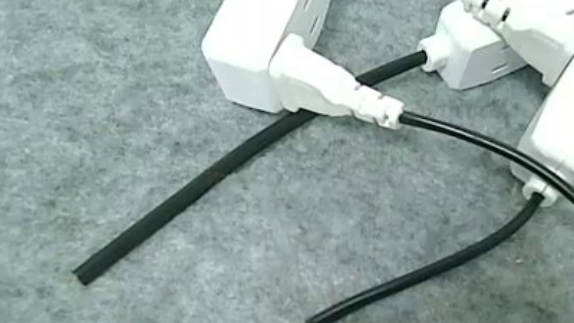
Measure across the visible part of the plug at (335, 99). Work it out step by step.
Real size ≈ 3.3 cm
Edges: (272, 59), (371, 123)
Size in the image = √((371 - 272)² + (123 - 59)²) = 118 px
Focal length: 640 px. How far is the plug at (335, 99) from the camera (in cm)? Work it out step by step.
Depth = focal length × real size / size in the image = 640 × 3.3 / 118 = 17.9 cm
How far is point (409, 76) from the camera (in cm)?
22.6
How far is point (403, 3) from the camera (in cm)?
24.4
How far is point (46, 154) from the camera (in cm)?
18.8
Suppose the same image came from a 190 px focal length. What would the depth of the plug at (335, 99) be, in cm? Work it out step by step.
Depth = focal length × real size / size in the image = 190 × 3.3 / 118 = 5.3 cm
